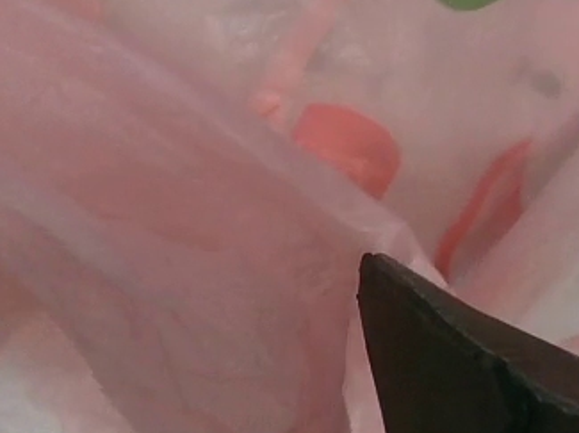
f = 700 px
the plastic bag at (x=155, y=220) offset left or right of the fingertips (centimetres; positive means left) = +0.5
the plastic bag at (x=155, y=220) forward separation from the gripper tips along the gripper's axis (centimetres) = 3.3
